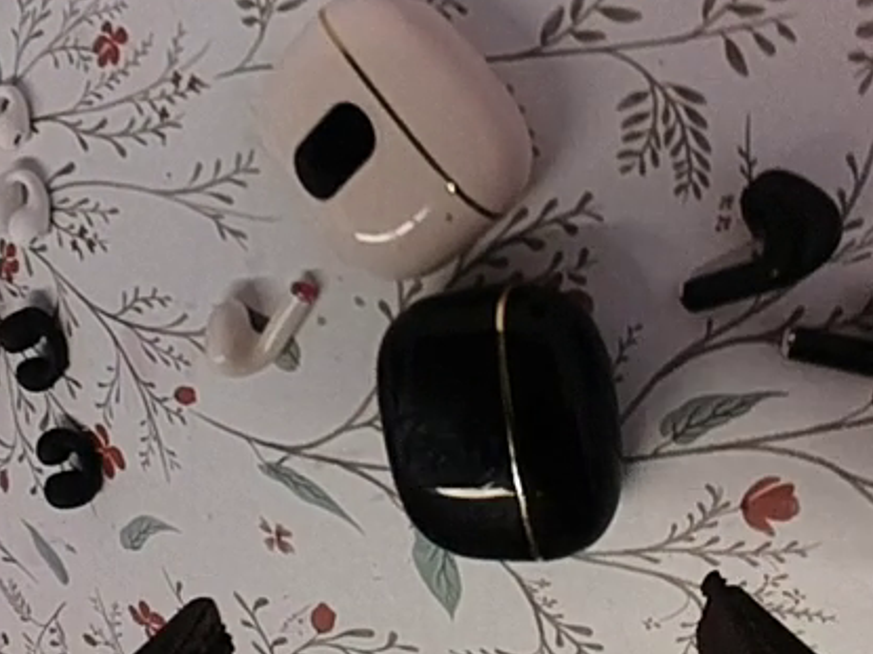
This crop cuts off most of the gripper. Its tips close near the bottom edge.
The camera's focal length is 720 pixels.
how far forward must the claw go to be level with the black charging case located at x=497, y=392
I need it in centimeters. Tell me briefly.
3.6 centimeters forward.
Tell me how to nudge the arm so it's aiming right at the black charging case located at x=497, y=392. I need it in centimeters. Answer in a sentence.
Move 0.6 centimeters right and 1.8 centimeters up.
